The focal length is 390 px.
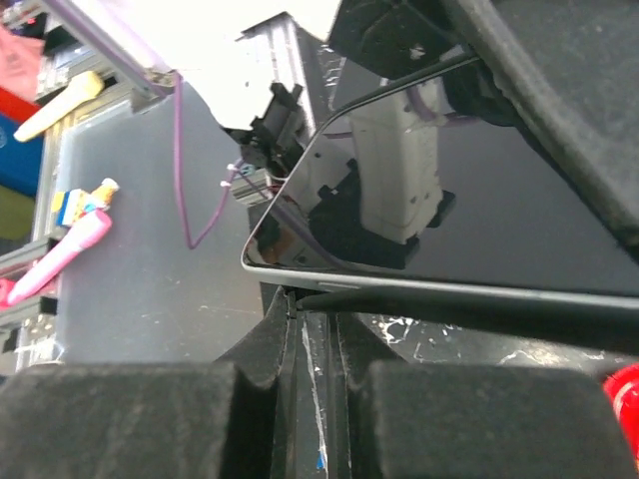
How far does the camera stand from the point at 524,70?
0.060 metres

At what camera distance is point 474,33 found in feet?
0.232

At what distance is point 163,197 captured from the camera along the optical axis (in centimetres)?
65.0

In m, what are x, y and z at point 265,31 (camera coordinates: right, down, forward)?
(-0.098, -0.378, 0.692)

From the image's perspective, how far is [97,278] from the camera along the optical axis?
0.645 meters

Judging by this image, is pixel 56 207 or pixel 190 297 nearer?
pixel 190 297

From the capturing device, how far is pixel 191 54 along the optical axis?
345 mm

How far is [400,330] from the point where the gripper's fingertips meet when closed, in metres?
0.318

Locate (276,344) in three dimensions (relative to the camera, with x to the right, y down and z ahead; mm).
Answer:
(-10, 23, 89)

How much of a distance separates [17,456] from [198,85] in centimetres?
40.5

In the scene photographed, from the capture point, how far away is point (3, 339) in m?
0.674

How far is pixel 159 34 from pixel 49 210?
1.866 feet

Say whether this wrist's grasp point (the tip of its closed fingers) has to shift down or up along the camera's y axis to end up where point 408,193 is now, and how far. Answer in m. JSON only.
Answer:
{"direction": "up", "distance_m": 0.032}

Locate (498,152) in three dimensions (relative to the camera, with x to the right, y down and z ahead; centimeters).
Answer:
(3.5, -1.8, 7.7)

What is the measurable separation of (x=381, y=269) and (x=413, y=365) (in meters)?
0.049

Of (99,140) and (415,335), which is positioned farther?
(99,140)

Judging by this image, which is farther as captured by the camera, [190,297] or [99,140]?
[99,140]

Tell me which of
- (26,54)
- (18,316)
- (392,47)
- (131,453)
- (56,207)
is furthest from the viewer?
(26,54)

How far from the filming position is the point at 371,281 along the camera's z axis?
0.083 meters

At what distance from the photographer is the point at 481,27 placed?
67 millimetres

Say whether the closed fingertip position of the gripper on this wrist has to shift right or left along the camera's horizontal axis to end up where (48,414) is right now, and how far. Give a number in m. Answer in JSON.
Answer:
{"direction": "left", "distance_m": 0.021}

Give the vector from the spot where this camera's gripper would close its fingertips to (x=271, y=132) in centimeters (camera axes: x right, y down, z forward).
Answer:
(-5.4, -14.5, 29.1)

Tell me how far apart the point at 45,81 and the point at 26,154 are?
56.45 inches

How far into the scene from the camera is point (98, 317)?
616 millimetres

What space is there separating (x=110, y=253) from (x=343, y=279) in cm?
66.5

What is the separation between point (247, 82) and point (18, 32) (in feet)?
3.254

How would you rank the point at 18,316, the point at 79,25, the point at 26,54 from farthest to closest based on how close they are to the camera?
1. the point at 26,54
2. the point at 18,316
3. the point at 79,25
